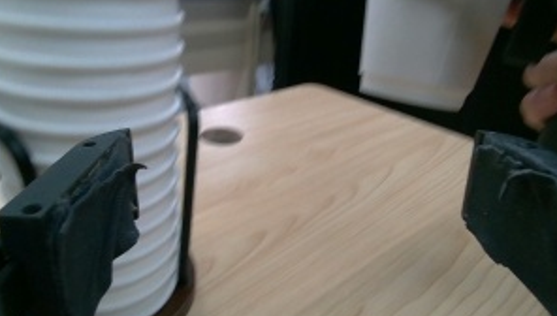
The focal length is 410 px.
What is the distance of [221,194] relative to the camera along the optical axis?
1.193 ft

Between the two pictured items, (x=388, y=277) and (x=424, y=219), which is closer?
(x=388, y=277)

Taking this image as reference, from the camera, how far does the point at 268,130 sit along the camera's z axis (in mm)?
498

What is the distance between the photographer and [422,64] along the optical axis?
21.9 cm

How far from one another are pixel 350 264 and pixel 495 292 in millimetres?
97

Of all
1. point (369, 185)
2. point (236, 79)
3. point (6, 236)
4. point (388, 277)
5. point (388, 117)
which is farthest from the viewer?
point (236, 79)

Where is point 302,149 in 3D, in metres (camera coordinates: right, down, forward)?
(0.026, -0.010, 0.458)

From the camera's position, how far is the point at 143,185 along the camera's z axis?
190 mm

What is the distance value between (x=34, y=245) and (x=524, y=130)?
121.7 centimetres

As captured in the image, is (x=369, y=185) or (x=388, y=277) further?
(x=369, y=185)

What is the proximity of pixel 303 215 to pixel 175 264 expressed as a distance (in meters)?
0.135

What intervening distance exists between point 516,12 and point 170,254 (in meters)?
0.220

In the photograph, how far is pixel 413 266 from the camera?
0.983ft

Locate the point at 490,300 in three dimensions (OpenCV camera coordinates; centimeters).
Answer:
(13.9, 9.3, 27.7)

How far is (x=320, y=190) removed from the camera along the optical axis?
1.253 ft

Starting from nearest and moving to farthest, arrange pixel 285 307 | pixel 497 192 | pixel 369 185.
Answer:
pixel 497 192, pixel 285 307, pixel 369 185

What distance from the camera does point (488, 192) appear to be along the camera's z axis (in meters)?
0.095

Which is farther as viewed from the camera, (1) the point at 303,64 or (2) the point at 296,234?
(1) the point at 303,64

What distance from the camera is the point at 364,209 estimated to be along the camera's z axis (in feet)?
1.183

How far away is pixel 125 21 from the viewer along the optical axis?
0.152 m

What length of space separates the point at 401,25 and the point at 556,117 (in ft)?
0.304

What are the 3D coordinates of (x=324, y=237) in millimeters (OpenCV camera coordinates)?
(35, 62, 320)

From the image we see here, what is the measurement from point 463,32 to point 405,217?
0.188m
